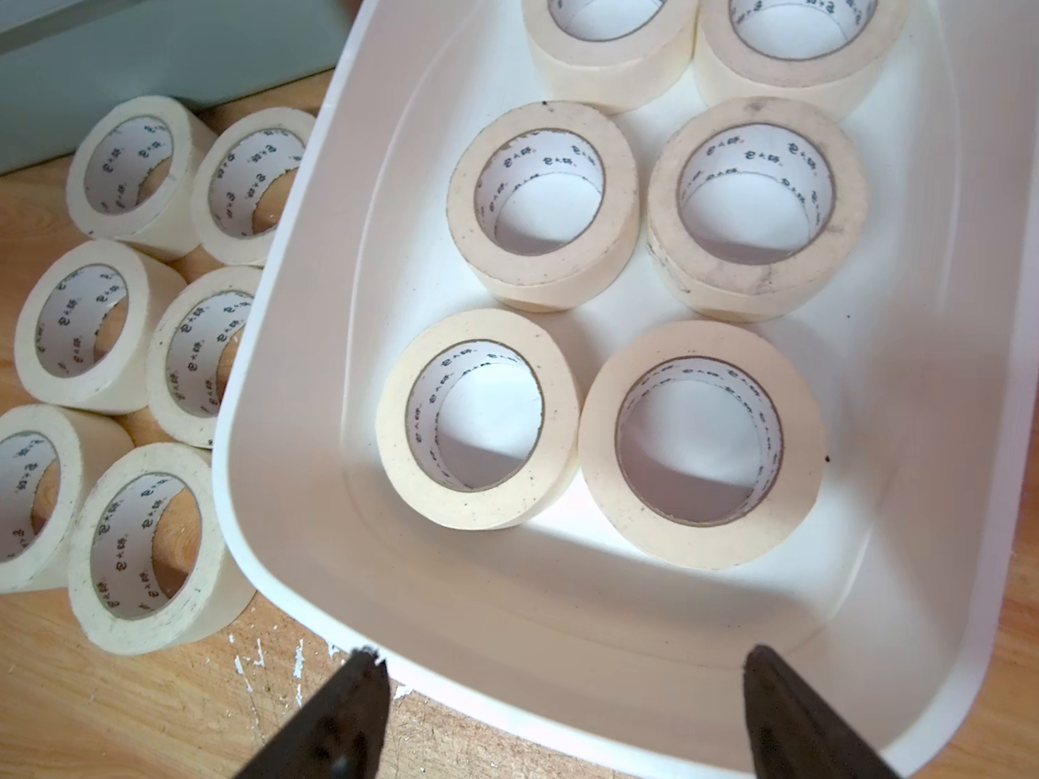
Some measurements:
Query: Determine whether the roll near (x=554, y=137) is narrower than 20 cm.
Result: yes
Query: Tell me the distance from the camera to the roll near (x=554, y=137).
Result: 25.2 cm
